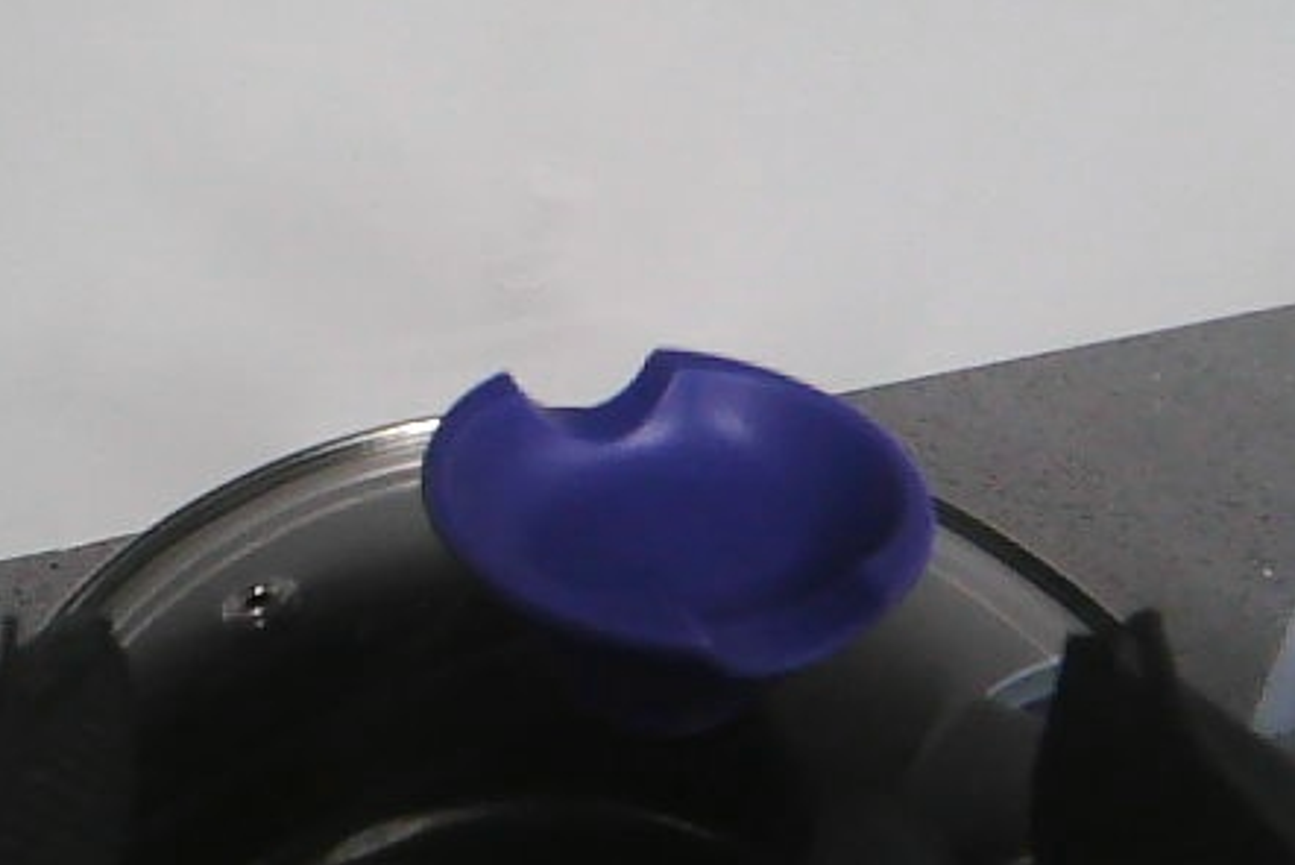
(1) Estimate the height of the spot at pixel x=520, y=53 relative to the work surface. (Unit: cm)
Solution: It's 13.3 cm up.
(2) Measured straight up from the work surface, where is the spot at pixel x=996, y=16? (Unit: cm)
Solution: It's 12.5 cm up.
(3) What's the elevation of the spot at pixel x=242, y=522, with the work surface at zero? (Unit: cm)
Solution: It's 15.0 cm up.
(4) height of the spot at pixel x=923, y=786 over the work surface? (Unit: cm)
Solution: Its height is 14.6 cm.
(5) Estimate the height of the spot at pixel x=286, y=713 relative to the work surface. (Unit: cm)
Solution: Its height is 14.4 cm.
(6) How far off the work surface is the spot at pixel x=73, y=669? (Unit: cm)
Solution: It's 23.1 cm up.
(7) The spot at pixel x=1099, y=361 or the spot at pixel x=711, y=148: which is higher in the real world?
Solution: It's the spot at pixel x=711, y=148.
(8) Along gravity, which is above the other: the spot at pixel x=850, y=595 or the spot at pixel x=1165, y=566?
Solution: It's the spot at pixel x=850, y=595.
